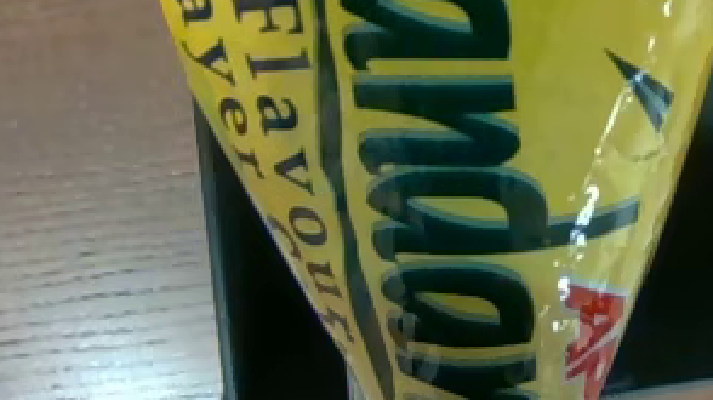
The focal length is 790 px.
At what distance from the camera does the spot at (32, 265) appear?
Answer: Its depth is about 220 mm.
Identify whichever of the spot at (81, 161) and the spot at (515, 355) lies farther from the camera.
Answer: The spot at (81, 161) is further away.
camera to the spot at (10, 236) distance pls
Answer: Close to 219 mm.
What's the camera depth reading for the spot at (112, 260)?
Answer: Roughly 221 mm from the viewpoint.
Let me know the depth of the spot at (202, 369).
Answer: The camera is 227 mm from the spot at (202, 369).
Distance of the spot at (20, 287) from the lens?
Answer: Depth: 221 mm.
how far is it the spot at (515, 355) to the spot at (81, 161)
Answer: 177 mm
